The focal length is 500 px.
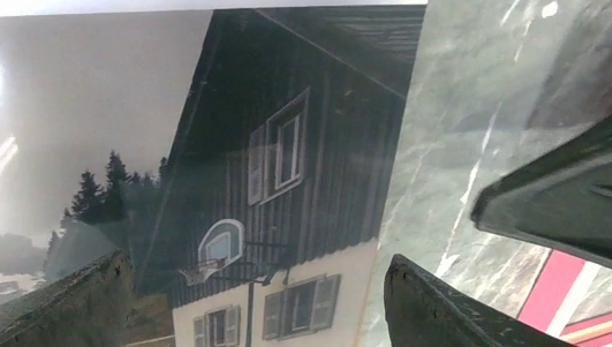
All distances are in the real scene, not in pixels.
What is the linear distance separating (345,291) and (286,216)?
0.193ft

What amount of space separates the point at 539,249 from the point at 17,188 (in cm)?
26.5

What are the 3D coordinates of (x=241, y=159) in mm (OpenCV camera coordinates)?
(-22, -4, 169)

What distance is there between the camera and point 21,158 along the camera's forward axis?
0.14 m

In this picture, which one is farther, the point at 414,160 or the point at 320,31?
the point at 414,160

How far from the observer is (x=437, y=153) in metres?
0.21

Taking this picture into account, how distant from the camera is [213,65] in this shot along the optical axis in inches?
5.83

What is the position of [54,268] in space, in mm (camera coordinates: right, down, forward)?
(-84, 32, 159)

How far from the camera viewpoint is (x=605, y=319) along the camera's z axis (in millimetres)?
374

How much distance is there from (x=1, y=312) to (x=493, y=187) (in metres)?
0.15

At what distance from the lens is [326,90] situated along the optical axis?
17.0cm

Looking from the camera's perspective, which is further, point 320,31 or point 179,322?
point 179,322

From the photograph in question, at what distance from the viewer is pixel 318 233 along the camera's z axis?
0.20 m

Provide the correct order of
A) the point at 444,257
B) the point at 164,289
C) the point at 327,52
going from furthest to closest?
the point at 444,257
the point at 164,289
the point at 327,52

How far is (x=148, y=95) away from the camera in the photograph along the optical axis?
0.14 meters

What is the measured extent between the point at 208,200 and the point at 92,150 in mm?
42

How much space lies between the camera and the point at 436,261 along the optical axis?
25.2 centimetres

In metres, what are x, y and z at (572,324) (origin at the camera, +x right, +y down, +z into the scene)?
(0.192, 0.109, 0.362)

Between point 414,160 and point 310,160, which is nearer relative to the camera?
point 310,160

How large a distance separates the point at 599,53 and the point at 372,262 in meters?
0.13

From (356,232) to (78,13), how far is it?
0.13 metres

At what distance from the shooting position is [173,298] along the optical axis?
0.615 ft

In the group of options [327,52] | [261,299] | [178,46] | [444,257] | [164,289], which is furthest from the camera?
[444,257]
